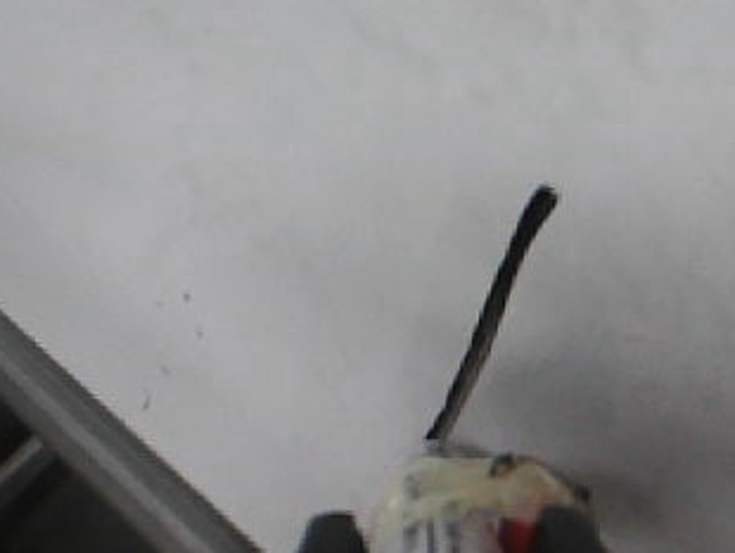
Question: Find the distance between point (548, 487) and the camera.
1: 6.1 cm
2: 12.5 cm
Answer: 2

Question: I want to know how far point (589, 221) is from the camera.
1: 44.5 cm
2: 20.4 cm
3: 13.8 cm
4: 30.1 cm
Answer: 2

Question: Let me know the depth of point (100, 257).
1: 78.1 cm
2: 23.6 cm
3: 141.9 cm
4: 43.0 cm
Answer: 2

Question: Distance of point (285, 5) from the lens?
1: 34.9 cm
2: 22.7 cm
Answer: 2

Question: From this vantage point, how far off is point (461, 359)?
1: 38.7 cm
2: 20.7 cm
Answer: 2

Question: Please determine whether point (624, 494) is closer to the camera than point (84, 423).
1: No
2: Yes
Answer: 2

